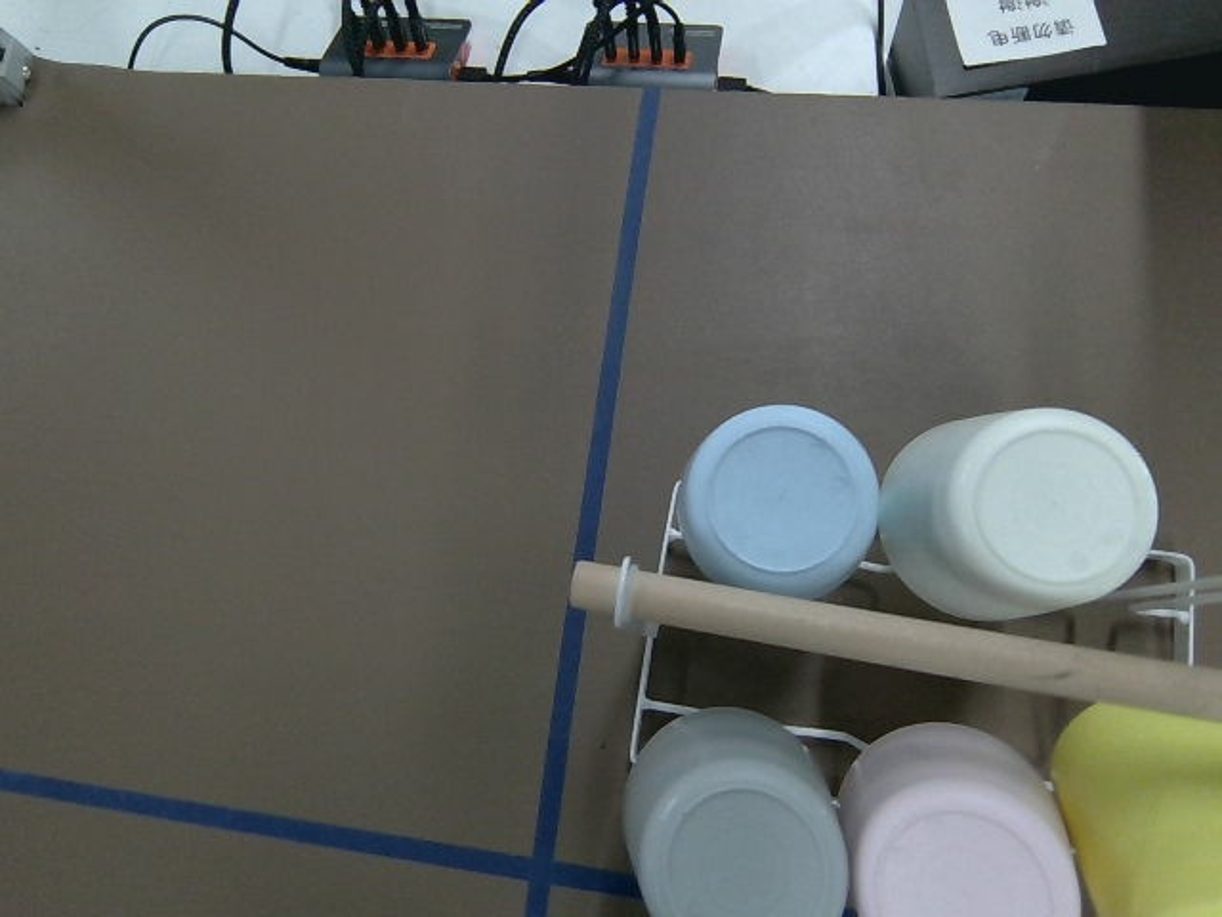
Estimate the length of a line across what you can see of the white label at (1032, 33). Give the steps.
Physical size ≈ 8.1 cm
Opposite edges: (955, 33), (1102, 33)
Apparent size = 1102 - 955 = 147 px
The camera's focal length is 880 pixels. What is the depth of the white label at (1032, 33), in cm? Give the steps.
Distance = focal length × physical size / apparent size = 880 × 8.1 / 147 = 48.5 cm
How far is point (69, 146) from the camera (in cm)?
51.7
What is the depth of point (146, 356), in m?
0.479
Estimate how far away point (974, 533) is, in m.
0.254
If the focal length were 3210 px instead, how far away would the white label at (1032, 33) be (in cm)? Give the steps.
Distance = focal length × physical size / apparent size = 3210 × 8.1 / 147 = 176.9 cm
